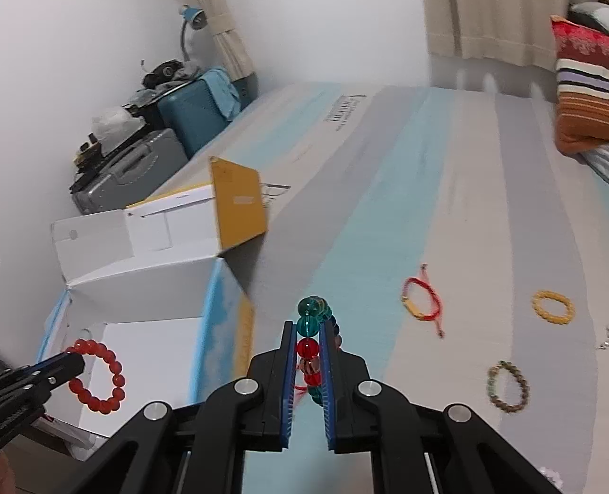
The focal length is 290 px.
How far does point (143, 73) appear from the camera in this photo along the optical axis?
1009 millimetres

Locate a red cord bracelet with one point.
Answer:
(421,303)

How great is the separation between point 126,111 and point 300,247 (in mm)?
913

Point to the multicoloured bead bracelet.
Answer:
(311, 329)

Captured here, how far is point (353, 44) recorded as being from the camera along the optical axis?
96.5cm

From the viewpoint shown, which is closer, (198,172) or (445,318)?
(445,318)

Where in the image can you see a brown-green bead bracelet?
(509,386)

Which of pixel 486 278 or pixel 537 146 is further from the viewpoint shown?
pixel 537 146

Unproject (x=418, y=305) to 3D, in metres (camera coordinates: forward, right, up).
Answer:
(0.364, 0.152, -0.078)

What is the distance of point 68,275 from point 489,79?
4.557 ft

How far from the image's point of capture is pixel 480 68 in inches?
31.58

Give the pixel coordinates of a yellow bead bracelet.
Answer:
(553,306)

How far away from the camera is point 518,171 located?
1.749 ft

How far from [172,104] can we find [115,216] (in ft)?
2.05

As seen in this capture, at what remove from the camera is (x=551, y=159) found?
0.54 metres

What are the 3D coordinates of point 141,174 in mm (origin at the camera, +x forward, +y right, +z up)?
(906, -584, 266)

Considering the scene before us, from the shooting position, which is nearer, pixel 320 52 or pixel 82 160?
pixel 82 160

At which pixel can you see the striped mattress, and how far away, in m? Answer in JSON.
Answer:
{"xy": [397, 188], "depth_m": 0.576}

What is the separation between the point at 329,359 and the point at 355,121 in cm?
90.5

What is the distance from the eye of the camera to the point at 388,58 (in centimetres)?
95.0

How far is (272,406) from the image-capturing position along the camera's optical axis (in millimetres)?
70

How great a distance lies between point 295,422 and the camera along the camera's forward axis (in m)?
0.29
